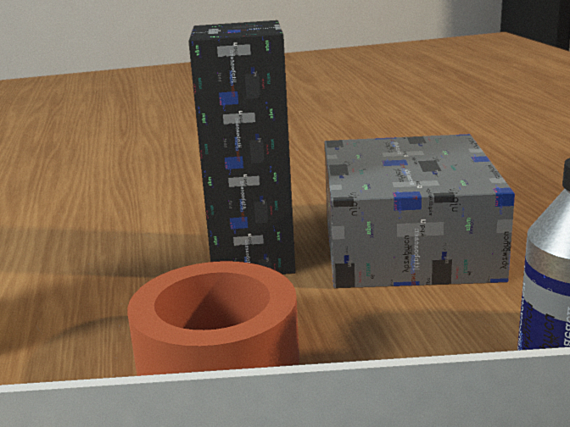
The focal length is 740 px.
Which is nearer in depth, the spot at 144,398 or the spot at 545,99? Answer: The spot at 144,398.
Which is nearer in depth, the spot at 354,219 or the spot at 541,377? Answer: The spot at 541,377.
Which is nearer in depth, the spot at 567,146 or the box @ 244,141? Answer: The box @ 244,141.
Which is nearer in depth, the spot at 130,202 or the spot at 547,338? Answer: The spot at 547,338.
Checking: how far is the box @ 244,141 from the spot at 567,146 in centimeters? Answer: ~48.2 centimetres.
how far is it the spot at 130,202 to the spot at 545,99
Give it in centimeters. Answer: ~63.6 centimetres.
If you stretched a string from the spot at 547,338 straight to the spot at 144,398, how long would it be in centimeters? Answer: ~24.7 centimetres.
